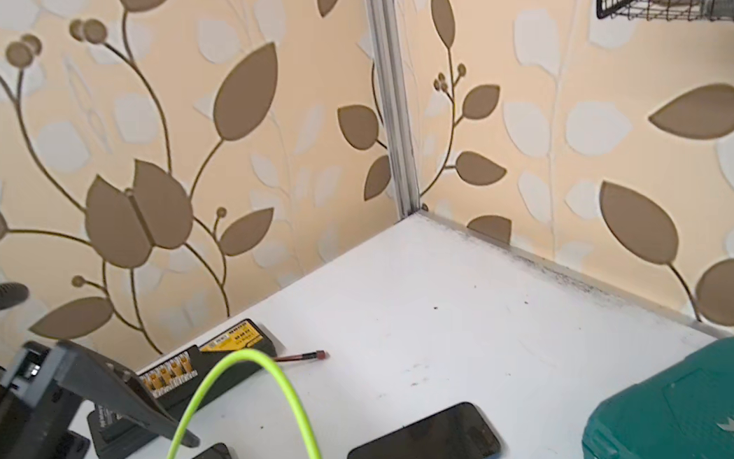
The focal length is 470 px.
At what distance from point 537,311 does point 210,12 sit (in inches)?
22.66

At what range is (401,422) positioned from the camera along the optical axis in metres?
0.507

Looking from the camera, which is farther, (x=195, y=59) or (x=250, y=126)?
(x=250, y=126)

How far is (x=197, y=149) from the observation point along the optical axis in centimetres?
70.5

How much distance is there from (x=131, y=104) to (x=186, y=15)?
0.133m

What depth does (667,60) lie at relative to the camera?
49.8 cm

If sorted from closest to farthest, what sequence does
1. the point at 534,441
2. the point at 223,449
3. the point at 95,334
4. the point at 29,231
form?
the point at 534,441 < the point at 223,449 < the point at 29,231 < the point at 95,334

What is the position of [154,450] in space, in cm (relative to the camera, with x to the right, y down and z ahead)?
(-26.0, 25.3, 52.7)

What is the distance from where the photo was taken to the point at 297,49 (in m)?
0.754

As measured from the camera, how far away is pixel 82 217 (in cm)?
63.7

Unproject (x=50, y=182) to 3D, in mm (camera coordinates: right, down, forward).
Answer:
(-422, -58, 605)

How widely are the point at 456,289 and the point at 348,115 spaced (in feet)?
1.112

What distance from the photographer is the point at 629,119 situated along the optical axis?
542 mm

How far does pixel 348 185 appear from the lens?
2.874ft

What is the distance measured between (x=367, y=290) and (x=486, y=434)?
31.2cm

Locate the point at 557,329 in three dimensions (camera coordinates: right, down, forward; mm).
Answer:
(231, 118, 587)

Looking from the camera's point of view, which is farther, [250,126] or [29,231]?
[250,126]

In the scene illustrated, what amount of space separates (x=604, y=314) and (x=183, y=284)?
60.9cm

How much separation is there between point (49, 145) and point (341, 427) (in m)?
0.502

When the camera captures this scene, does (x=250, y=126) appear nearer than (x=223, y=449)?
No

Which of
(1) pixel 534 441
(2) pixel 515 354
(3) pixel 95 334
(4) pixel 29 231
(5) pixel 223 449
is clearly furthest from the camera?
(3) pixel 95 334

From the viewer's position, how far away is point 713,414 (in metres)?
0.393

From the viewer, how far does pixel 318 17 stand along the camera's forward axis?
760 millimetres
